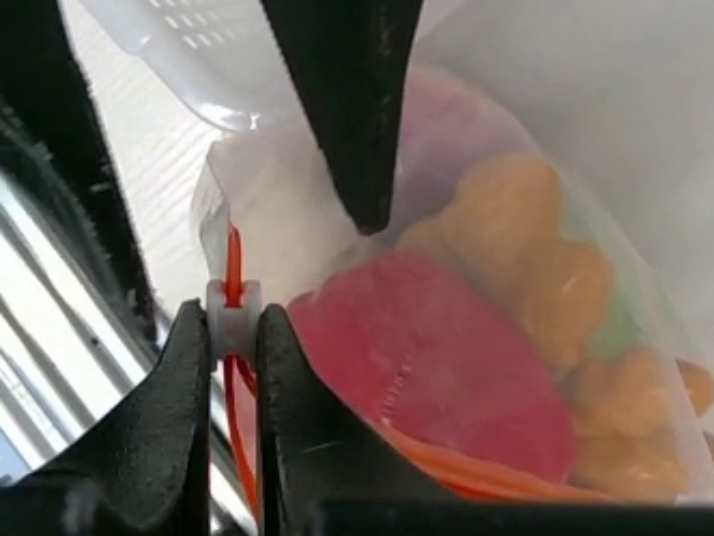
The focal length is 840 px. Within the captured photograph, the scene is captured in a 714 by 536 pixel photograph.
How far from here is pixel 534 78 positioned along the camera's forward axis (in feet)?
1.29

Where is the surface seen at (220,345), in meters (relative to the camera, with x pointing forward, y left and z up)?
(0.141, 0.023, -0.013)

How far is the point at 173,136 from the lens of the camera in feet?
1.33

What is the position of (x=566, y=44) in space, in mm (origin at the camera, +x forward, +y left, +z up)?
(389, -92, 99)

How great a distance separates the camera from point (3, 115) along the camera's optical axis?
0.12 meters

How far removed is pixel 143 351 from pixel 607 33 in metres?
0.27

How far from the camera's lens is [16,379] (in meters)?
0.43

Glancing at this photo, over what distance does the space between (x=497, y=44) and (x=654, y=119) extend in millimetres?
77

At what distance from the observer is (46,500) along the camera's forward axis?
39 mm

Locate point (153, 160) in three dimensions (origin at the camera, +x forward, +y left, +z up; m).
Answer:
(0.409, 0.101, 0.053)

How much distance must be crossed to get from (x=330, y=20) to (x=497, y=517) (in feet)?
0.44

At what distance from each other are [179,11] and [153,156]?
0.07 m

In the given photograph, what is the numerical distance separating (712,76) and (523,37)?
82 millimetres

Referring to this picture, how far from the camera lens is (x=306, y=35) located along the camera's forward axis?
0.17 metres

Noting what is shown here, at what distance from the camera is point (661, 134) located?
15.52 inches

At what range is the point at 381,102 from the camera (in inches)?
6.40

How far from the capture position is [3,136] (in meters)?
0.13
